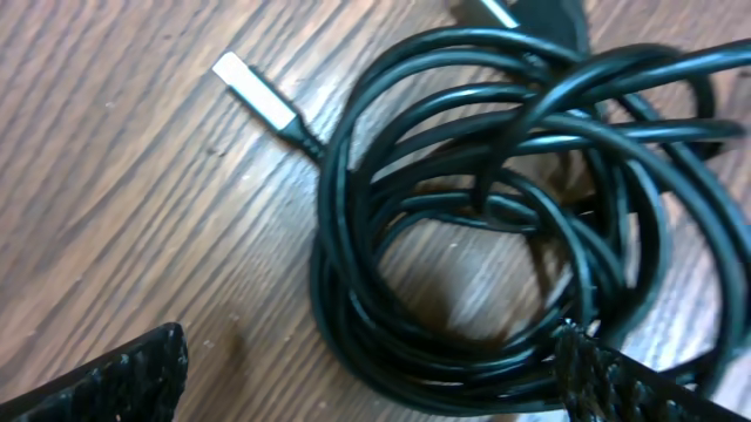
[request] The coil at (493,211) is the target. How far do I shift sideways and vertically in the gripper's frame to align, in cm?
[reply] right by 3.7, up by 2.0
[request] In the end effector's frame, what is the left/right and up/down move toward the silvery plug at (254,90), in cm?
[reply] left by 3.8, up by 5.3
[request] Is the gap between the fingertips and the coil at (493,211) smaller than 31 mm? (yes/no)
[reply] no
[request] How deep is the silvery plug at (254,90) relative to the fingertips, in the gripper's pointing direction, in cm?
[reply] 5.4
